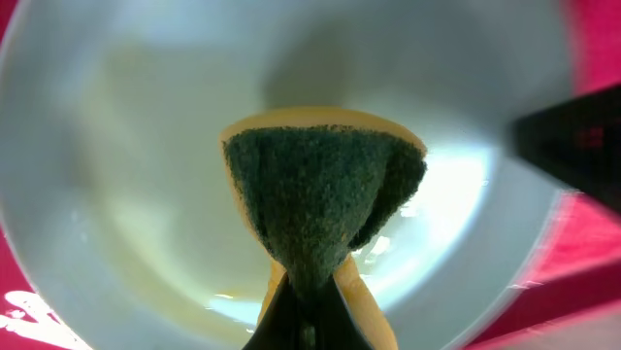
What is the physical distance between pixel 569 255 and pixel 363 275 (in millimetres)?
116

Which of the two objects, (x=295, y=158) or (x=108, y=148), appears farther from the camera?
(x=108, y=148)

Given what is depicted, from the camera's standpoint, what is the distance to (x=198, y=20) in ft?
0.32

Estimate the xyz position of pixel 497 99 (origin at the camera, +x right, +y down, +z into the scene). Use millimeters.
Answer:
(74, -30, 125)

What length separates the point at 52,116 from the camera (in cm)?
9.9

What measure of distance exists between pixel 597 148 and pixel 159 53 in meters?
0.15

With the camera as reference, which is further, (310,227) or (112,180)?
(112,180)

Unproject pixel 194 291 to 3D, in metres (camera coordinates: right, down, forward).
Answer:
(-0.049, 0.048, 0.130)

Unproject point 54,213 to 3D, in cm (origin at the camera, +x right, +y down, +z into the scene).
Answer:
(-8.8, 1.3, 10.6)

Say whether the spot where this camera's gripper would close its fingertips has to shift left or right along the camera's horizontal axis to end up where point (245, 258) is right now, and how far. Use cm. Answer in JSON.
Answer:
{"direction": "left", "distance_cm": 2.6}

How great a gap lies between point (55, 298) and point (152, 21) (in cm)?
10.2

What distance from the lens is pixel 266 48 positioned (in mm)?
105

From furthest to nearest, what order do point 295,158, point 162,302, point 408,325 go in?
point 408,325 → point 162,302 → point 295,158

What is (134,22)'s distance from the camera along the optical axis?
95 mm

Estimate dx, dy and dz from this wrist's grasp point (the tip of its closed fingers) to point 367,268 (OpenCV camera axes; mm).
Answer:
(27, 9, 51)

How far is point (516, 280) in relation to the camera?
0.516 feet

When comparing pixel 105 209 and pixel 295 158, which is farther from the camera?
pixel 105 209

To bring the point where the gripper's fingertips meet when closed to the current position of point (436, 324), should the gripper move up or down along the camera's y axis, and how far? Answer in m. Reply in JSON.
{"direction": "down", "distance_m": 0.041}

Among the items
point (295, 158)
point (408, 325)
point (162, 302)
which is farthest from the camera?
point (408, 325)

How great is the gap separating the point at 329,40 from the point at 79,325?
138mm

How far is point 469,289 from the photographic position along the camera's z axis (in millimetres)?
156

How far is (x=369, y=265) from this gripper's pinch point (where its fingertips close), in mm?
58

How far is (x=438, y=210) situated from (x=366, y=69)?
2.80 inches

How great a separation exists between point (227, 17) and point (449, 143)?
97mm

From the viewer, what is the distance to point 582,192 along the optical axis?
0.11 meters

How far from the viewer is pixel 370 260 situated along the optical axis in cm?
14.4

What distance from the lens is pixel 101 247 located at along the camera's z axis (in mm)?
116
